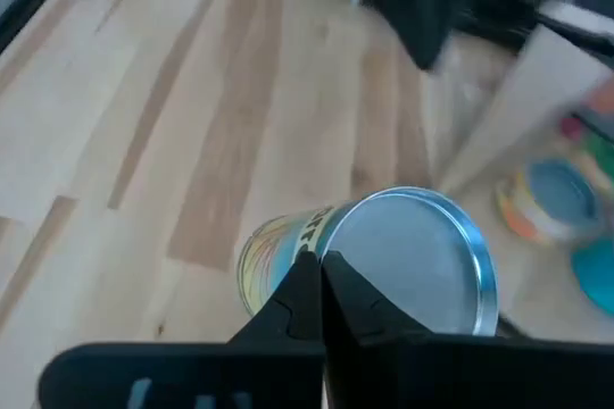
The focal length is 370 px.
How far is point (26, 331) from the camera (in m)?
0.222
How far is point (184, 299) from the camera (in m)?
0.252
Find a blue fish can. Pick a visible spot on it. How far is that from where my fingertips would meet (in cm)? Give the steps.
Where the fingertips would meet: at (312, 268), depth ≈ 10.9 cm
Blue fish can: at (603, 261), depth ≈ 26.9 cm
Forward = object depth − fingertip depth = 26.9 − 10.9 = 16.0 cm
Right of the fingertips ≈ 23.2 cm
Down from the fingertips ≈ 2.3 cm
Straight-line distance = √(forward² + right² + down²) = √(16.0² + 23.2² + 2.3²) = 28.3 cm
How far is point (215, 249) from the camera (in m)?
0.275
